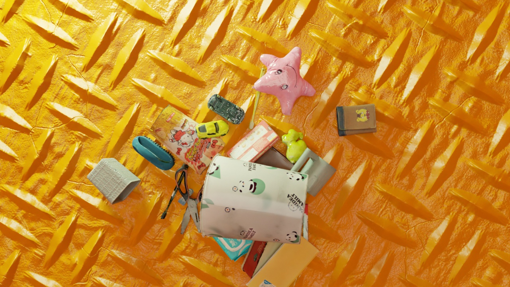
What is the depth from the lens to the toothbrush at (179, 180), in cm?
112.4
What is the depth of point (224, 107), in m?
1.086
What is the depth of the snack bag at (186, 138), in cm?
110.4
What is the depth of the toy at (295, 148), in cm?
108.9
